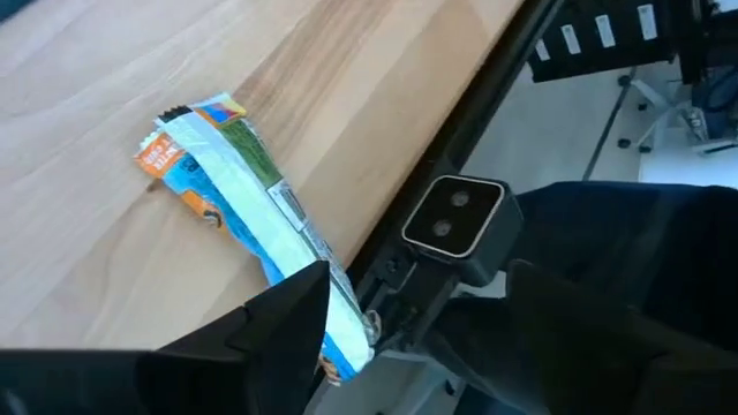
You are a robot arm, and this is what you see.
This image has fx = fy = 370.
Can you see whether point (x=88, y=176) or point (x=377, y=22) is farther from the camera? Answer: point (x=377, y=22)
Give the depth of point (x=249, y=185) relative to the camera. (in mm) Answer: 133
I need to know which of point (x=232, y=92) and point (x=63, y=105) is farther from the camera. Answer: point (x=232, y=92)
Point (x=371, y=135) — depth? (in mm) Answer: 193
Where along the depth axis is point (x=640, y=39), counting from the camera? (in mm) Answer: 453
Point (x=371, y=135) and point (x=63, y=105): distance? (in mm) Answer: 124
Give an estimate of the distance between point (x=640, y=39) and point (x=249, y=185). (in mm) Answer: 531
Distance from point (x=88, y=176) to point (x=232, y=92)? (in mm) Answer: 59
